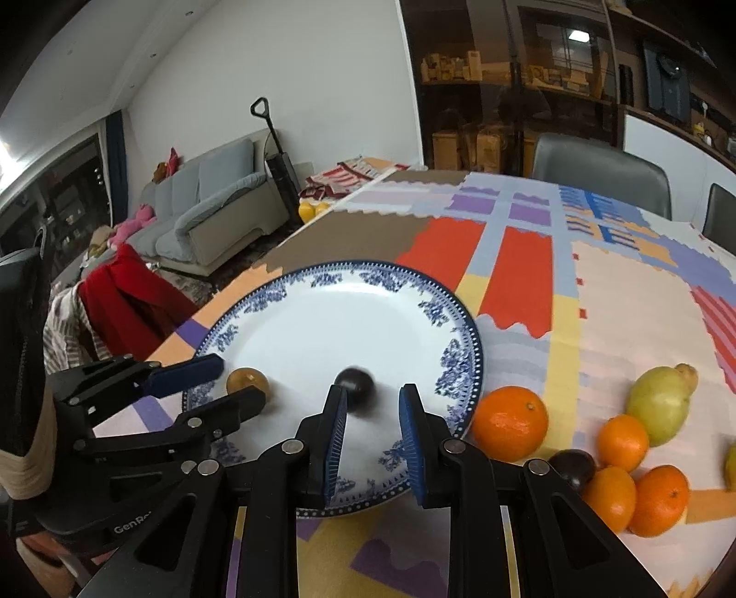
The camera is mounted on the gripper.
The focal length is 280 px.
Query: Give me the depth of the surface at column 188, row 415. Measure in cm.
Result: 10.3 centimetres
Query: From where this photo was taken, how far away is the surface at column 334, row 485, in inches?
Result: 3.0 inches
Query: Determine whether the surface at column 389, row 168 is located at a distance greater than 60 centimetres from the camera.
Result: Yep
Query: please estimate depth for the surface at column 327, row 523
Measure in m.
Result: 0.116 metres
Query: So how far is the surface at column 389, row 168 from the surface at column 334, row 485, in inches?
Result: 58.7 inches
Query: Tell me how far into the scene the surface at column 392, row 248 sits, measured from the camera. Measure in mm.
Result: 304 millimetres
